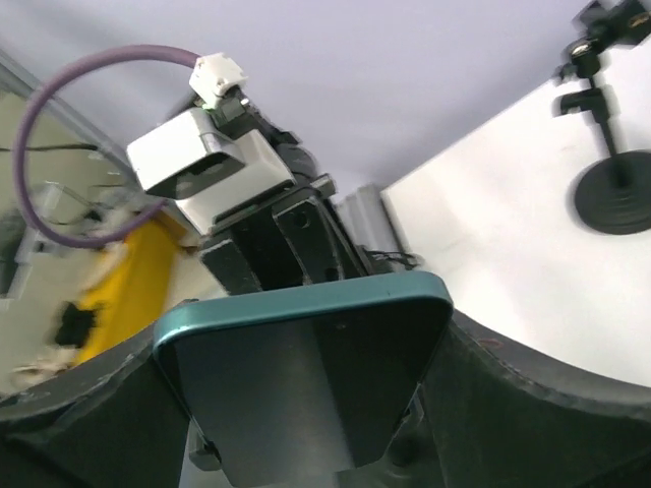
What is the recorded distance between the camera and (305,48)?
0.697 meters

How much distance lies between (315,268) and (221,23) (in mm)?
584

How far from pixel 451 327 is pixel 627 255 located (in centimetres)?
45.3

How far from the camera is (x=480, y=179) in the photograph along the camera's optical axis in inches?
26.34

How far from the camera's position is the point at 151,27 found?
672 mm

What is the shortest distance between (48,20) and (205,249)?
0.665m

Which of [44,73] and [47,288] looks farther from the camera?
[47,288]

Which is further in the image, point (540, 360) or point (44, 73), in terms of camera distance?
point (44, 73)

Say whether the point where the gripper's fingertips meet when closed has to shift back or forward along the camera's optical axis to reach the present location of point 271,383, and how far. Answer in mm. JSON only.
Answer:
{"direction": "back", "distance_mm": 40}

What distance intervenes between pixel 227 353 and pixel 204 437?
43 millimetres

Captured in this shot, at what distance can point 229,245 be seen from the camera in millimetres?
226

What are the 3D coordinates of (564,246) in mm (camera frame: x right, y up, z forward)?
(275, -3, 513)

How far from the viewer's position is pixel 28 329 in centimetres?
213.6

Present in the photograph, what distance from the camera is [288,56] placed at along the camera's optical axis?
705 mm

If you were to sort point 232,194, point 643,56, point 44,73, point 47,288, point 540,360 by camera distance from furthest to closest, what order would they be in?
1. point 47,288
2. point 44,73
3. point 643,56
4. point 232,194
5. point 540,360

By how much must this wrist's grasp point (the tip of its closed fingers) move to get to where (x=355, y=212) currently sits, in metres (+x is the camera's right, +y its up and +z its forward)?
(0.059, 0.074, 0.637)

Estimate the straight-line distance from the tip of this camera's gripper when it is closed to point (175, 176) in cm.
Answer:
9.2

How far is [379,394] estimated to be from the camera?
12.3 cm

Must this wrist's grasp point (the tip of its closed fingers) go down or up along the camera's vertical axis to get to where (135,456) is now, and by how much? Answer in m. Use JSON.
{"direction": "down", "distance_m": 0.024}

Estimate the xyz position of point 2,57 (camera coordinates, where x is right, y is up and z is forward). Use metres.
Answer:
(-0.526, 0.304, 0.693)

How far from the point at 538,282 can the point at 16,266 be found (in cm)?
64.5

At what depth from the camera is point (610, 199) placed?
0.495 m

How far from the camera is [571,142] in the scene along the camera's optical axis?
605mm

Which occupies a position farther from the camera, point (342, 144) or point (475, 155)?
point (342, 144)

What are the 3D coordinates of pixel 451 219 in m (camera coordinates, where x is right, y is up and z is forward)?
(0.184, 0.037, 0.653)

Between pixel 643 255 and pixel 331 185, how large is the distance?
0.383 meters

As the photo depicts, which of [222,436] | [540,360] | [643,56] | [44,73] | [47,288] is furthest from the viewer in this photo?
[47,288]
